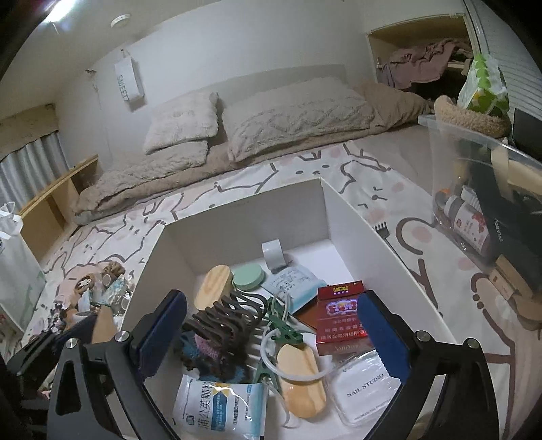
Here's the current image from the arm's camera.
The surface at (322,375) sits 6.3 in from the camera.
Comparing the surface at (293,69) and the surface at (196,219), the more distant object is the surface at (293,69).
The direct distance between the surface at (376,278) and the surface at (314,133) works out to 28.4 in.
The segment joining the surface at (196,219) and the surface at (322,375) has a length of 10.6 in.
The camera sees the surface at (314,133) at a depth of 29.8 in.
